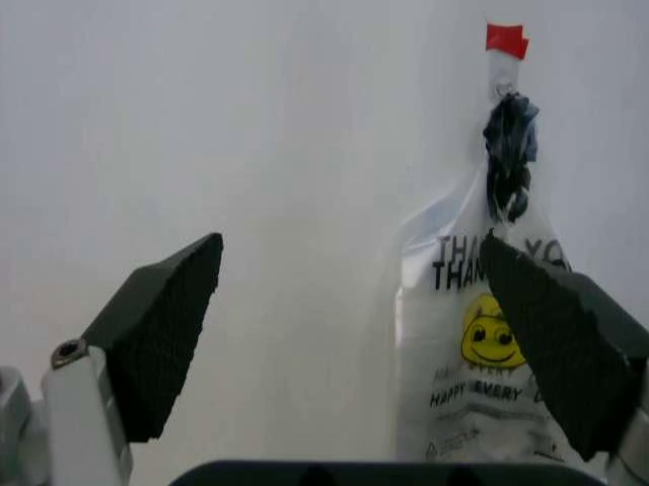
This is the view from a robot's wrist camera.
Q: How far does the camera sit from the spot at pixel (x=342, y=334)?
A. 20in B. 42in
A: A.
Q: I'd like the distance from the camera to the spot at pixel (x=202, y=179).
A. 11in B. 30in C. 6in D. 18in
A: D.
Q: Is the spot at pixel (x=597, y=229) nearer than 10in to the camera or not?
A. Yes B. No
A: B.
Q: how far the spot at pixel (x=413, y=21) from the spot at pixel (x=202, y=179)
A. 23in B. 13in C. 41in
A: B.
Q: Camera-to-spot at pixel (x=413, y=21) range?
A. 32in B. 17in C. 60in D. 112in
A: B.
